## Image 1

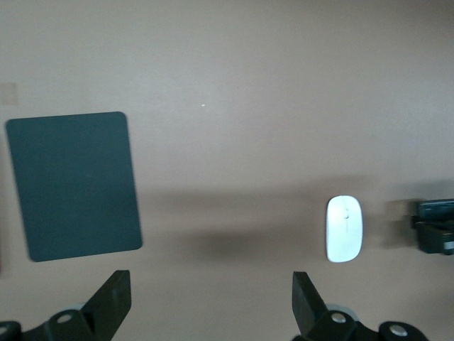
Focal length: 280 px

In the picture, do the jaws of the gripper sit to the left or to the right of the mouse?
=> left
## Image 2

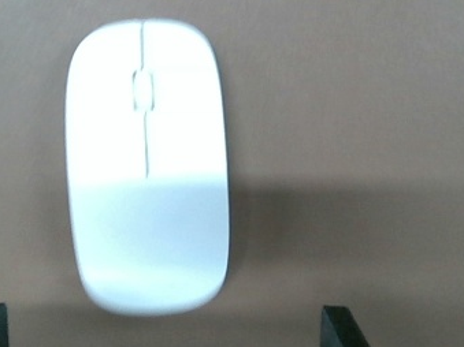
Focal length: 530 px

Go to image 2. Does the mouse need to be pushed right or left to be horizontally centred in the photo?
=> right
